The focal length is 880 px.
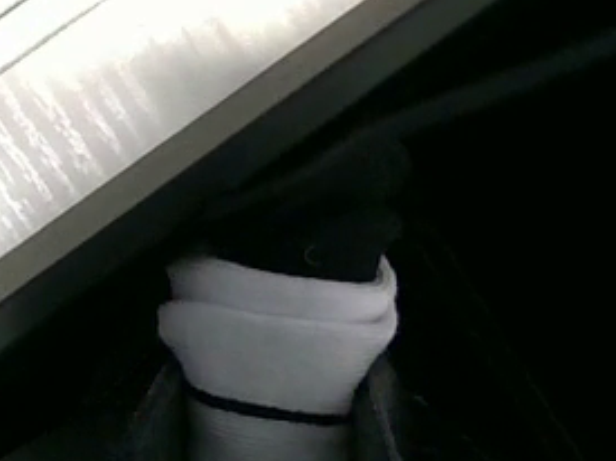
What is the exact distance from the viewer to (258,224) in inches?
4.86

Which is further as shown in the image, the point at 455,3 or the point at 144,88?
the point at 144,88

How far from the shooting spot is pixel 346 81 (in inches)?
4.50

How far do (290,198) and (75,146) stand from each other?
0.074 metres

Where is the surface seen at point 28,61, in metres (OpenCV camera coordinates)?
(-0.057, -0.034, 0.178)

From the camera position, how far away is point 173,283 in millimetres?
126

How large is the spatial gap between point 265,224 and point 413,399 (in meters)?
0.032

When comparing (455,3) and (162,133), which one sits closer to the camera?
(455,3)

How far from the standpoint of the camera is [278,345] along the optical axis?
0.121 meters

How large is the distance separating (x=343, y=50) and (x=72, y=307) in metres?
0.049

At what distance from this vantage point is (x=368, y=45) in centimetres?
11.5

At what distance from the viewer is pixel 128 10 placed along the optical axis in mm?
180

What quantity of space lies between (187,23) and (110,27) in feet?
0.051

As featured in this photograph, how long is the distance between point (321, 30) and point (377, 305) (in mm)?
80

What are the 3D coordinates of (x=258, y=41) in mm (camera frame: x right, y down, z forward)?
(-10, -39, 183)

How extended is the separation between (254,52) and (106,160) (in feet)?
0.124

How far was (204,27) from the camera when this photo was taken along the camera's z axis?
0.597 feet

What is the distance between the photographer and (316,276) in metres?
0.124

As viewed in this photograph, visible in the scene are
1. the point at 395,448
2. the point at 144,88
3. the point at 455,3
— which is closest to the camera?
the point at 395,448

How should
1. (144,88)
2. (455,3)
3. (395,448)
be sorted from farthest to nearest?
(144,88), (455,3), (395,448)

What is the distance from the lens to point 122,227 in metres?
0.112

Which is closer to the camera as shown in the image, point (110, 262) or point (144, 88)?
point (110, 262)

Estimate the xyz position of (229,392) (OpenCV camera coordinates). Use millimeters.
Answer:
(-11, 23, 122)
